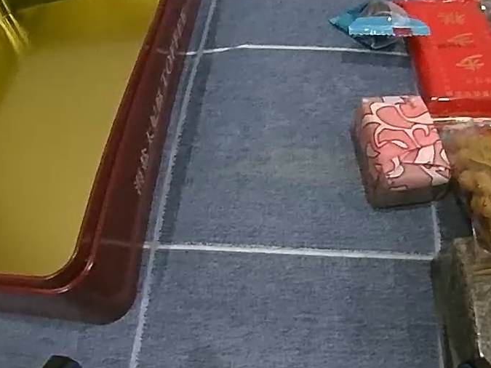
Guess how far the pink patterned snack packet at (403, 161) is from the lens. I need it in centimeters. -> 17.9 centimeters
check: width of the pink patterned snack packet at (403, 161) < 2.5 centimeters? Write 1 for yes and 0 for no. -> 0
